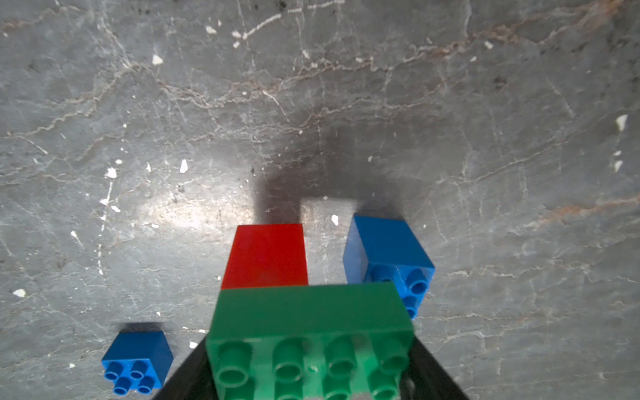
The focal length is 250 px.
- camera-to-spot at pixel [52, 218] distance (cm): 13.6
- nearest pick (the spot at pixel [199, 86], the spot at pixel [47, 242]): spot at pixel [199, 86]
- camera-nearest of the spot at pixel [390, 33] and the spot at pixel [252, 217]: spot at pixel [390, 33]
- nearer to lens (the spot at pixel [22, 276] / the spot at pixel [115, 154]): spot at pixel [115, 154]
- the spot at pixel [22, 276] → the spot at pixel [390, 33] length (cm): 24.5
